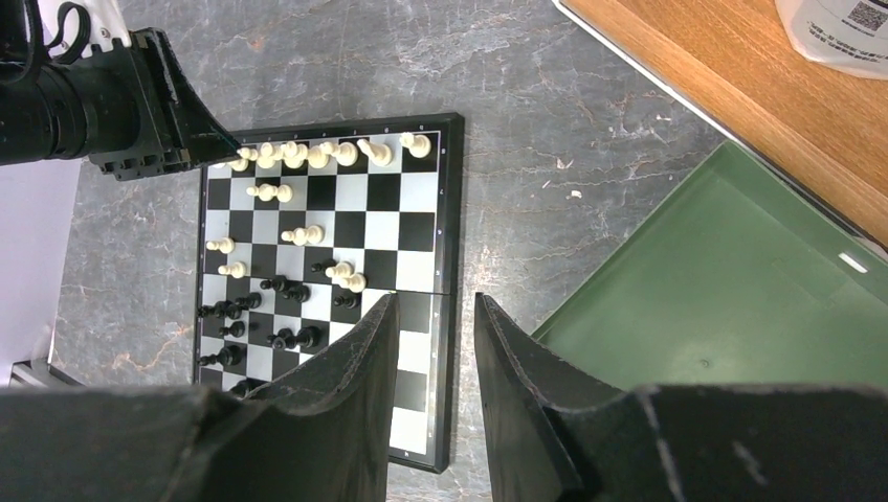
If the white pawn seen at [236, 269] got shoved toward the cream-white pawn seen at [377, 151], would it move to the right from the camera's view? yes
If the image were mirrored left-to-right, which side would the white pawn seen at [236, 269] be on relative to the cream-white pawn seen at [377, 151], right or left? right
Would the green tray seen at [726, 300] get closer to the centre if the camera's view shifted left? no
